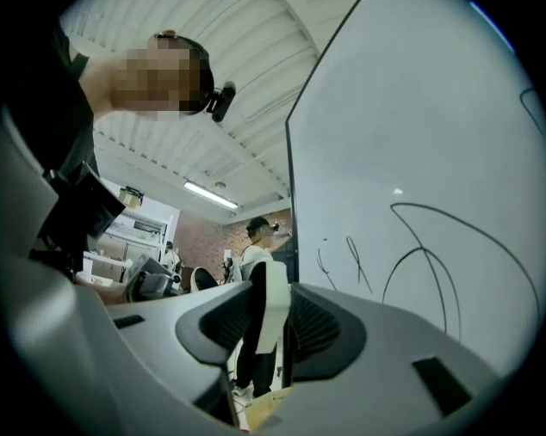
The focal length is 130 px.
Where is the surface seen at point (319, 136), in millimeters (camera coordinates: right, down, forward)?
(90, -160, 221)

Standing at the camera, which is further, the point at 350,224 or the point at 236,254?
the point at 236,254

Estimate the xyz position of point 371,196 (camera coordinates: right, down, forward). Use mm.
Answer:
(105, -23, 119)

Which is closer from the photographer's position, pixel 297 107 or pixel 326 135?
pixel 326 135

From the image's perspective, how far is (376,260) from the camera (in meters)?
0.104

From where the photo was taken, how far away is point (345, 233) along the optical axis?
0.483 feet

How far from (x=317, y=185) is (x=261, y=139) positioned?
6.289 feet

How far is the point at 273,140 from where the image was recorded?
1769 millimetres

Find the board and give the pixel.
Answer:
(427,169)

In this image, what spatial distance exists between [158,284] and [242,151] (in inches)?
82.27

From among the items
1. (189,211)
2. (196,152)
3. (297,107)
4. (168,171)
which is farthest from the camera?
(189,211)

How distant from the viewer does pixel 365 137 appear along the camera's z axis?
0.124m

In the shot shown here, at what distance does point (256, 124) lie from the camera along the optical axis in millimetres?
1513

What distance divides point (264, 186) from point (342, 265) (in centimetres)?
286.3

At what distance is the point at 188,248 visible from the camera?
16.065 feet

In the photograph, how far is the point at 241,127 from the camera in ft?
5.101

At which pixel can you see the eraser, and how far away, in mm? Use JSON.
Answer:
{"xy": [269, 314], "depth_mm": 95}

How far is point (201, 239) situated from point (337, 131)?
537.2cm

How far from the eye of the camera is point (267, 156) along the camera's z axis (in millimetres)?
2064
